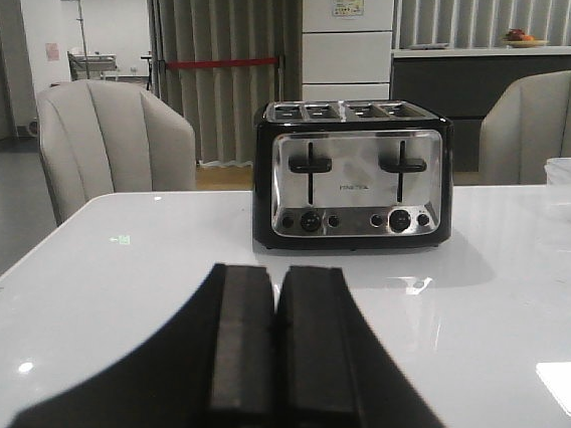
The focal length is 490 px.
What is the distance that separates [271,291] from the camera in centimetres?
10.4

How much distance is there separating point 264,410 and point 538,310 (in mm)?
517

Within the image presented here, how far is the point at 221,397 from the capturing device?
0.07 metres

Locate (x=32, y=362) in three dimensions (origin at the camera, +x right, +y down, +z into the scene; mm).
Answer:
(-224, 131, 447)

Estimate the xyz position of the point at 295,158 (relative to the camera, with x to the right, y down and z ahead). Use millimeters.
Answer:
(12, -69, 608)

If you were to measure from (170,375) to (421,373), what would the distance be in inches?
15.37

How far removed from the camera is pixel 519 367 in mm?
431

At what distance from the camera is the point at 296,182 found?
616 millimetres

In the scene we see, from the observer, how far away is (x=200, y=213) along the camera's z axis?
808 mm

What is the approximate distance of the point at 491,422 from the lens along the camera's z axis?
1.223 feet

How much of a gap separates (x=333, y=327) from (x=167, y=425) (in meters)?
0.04

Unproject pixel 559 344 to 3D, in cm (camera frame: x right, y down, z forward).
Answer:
(24.7, 11.7, 46.1)

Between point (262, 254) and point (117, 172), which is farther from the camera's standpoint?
point (117, 172)

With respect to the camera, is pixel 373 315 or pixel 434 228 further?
pixel 434 228

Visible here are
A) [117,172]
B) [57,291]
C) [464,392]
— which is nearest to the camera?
[464,392]

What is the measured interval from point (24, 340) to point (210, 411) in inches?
18.92

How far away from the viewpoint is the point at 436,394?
0.40 metres

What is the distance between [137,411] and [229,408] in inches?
0.54

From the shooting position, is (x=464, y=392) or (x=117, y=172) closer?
(x=464, y=392)

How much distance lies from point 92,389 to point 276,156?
548 millimetres

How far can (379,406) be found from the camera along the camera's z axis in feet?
0.24

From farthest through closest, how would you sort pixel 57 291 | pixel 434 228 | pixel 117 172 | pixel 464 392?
pixel 117 172 → pixel 434 228 → pixel 57 291 → pixel 464 392

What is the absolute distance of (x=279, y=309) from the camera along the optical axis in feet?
0.33
